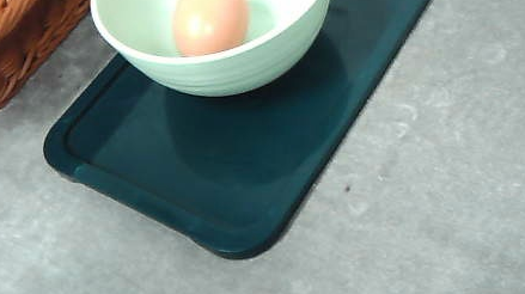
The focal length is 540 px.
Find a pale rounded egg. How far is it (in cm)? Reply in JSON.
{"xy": [212, 6], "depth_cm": 29.5}
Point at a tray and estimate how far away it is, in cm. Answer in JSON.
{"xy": [220, 167], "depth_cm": 30.0}
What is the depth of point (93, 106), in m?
0.337
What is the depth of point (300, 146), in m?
0.297
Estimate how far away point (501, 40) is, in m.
0.312
